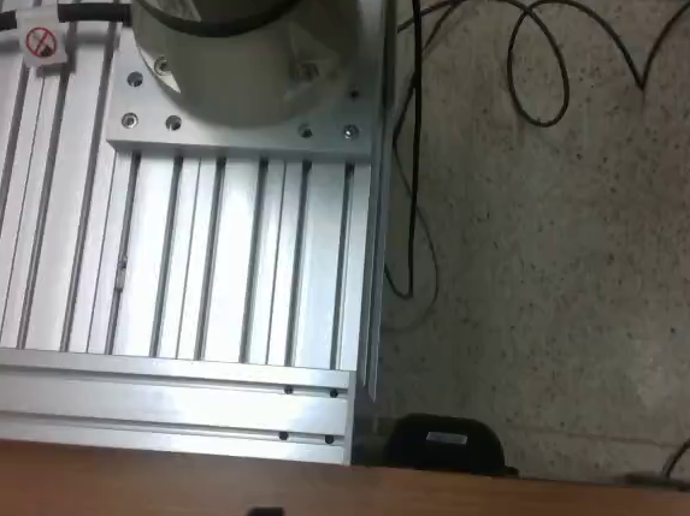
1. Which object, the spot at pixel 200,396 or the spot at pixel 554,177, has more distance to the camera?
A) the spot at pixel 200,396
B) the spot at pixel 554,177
B
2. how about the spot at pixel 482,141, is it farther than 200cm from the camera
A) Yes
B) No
B
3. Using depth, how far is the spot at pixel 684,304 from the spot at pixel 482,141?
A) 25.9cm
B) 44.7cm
B
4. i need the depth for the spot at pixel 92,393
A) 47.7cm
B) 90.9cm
A
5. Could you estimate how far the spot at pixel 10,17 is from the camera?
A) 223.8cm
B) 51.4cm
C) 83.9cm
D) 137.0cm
B
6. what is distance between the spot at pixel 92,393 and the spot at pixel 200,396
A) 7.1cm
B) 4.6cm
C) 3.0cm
A
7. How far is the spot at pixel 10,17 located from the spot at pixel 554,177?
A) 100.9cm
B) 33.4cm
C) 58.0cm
A
